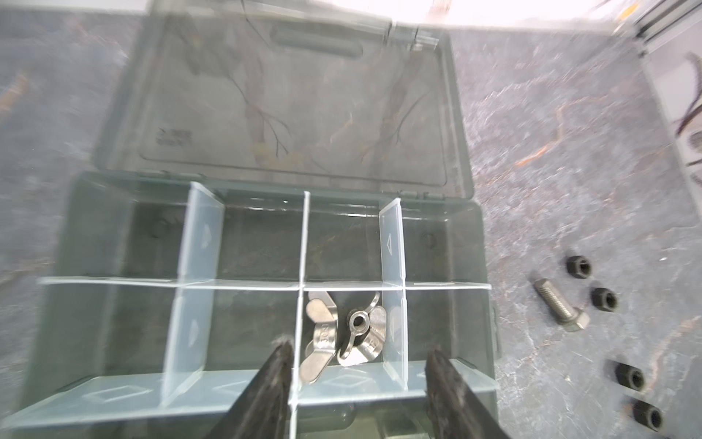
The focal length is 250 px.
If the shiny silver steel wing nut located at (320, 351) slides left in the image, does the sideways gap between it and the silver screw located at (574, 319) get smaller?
no
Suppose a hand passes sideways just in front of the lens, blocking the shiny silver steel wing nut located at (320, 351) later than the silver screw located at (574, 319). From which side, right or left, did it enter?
right
